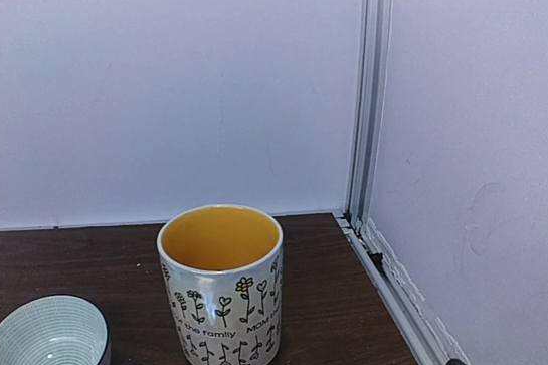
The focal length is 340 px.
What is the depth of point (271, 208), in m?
0.524
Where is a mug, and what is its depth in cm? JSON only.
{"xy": [219, 251], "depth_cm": 27.4}
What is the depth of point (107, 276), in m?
0.360
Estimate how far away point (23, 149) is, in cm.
40.3
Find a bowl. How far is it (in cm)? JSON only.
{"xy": [47, 351], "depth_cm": 22.6}
